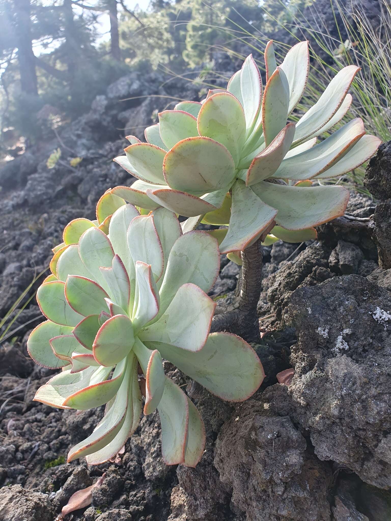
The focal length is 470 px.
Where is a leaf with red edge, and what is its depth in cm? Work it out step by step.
Position in the image: (218, 365)
Opposite edges: (145, 343), (263, 377)
Span in the image = sqrt((263 - 145)**2 + (377 - 343)**2) = 123 px
Real span ~ 10.0 cm
Distance from the camera = focal length * real span / span in the image = 470 * 10.0 / 123 = 38.2 cm
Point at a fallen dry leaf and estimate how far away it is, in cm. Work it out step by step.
Position in the image: (81, 498)
Opposite edges: (61, 515), (105, 476)
Span in the image = sqrt((105 - 61)**2 + (515 - 476)**2) = 59 px
Real span ~ 6.0 cm
Distance from the camera = focal length * real span / span in the image = 470 * 6.0 / 59 = 47.8 cm
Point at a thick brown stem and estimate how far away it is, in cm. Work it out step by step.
Position in the image: (245, 300)
Opposite edges: (235, 333), (259, 239)
Span in the image = sqrt((259 - 235)**2 + (333 - 239)**2) = 97 px
Real span ~ 9.2 cm
Distance from the camera = focal length * real span / span in the image = 470 * 9.2 / 97 = 44.6 cm
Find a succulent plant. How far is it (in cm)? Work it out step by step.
Position in the image: (136, 330)
Opposite edges: (107, 194), (167, 463)
Span in the image = sqrt((167 - 107)**2 + (463 - 194)**2) = 276 px
Real span ~ 23.0 cm
Distance from the camera = focal length * real span / span in the image = 470 * 23.0 / 276 = 39.2 cm
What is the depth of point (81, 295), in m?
0.401
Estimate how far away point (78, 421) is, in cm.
56.5
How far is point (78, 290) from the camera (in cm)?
39.8
